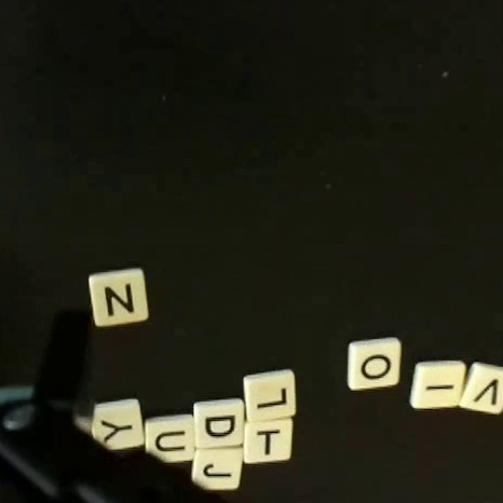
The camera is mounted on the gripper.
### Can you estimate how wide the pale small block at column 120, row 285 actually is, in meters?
0.02 meters

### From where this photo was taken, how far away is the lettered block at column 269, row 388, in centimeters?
30 centimeters

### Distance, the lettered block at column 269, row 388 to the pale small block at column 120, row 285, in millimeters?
71 millimeters

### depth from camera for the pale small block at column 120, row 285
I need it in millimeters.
276 millimeters

